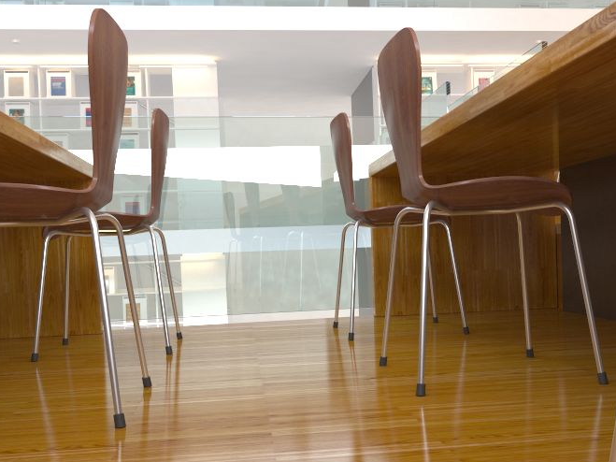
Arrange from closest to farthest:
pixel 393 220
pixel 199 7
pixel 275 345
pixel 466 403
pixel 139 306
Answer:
pixel 466 403 < pixel 275 345 < pixel 393 220 < pixel 139 306 < pixel 199 7

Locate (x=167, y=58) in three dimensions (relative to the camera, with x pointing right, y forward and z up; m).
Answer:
(-1.47, 8.99, 1.81)

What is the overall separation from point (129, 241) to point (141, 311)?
269 millimetres

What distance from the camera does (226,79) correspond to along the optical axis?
1016cm

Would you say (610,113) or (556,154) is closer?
(610,113)

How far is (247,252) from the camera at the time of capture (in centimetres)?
325

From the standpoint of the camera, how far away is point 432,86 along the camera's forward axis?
9.33 metres

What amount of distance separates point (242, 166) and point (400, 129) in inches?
63.7

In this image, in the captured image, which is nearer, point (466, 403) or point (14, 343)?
point (466, 403)

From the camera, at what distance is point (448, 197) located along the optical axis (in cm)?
161

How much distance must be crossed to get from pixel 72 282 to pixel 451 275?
4.74 feet

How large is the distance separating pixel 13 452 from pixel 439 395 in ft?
2.41

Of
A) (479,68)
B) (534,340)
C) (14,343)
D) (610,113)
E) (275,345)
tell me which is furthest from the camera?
(479,68)

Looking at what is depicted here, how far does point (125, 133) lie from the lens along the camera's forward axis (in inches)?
126

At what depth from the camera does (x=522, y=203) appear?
1729 millimetres

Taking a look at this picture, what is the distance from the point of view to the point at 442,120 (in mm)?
2110

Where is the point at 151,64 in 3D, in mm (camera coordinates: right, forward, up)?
(-1614, 8879, 1727)

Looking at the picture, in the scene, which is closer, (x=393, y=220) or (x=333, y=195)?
(x=393, y=220)

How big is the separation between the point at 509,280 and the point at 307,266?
0.83 m

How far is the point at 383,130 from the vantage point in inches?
132

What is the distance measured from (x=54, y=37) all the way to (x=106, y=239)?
5471mm

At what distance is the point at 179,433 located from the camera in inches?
51.0

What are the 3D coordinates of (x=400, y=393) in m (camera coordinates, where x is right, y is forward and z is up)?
(0.18, 1.55, -0.31)
